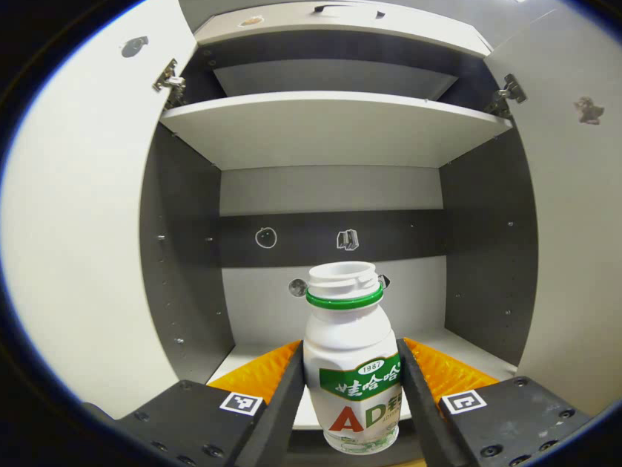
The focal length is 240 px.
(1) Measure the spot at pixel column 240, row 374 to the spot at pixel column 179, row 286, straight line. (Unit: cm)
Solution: 23.8 cm.
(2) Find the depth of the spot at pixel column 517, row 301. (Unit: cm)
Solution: 23.5 cm.
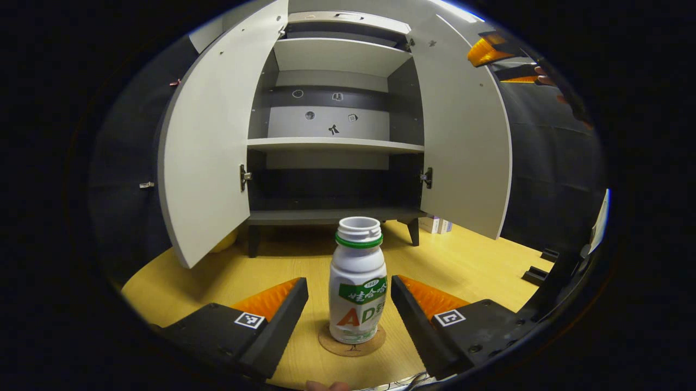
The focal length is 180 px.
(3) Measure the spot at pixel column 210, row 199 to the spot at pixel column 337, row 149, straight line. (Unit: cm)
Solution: 38.6 cm.
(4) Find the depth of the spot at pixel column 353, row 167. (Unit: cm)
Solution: 65.4 cm.
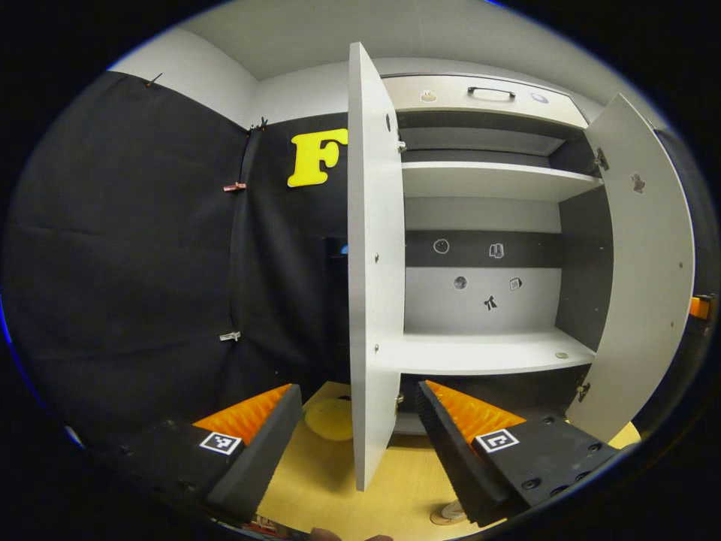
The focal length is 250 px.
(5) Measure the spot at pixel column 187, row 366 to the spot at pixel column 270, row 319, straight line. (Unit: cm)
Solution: 43.8 cm.
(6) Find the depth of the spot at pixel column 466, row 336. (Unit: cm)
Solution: 59.1 cm.
